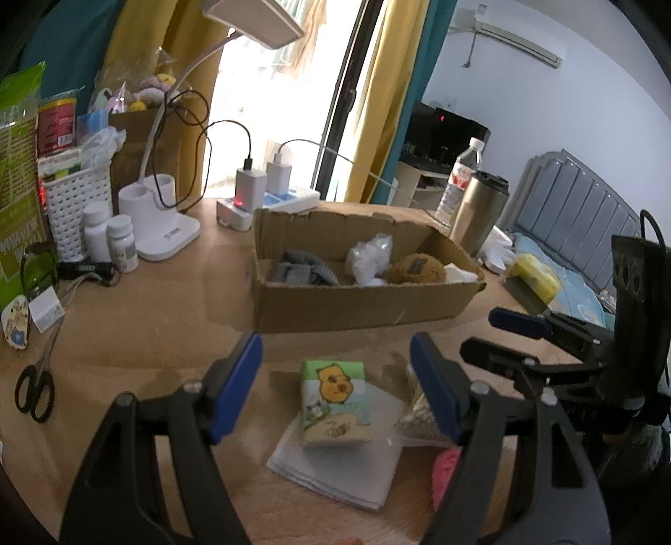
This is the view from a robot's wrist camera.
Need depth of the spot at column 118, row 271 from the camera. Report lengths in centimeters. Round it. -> 22 centimeters
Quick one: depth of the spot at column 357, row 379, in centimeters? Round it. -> 18 centimeters
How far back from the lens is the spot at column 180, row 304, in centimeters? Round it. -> 22 centimeters
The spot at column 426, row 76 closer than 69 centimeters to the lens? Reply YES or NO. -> NO
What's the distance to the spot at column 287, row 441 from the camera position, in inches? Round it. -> 6 inches
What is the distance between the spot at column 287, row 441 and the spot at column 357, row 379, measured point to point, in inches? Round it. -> 3 inches
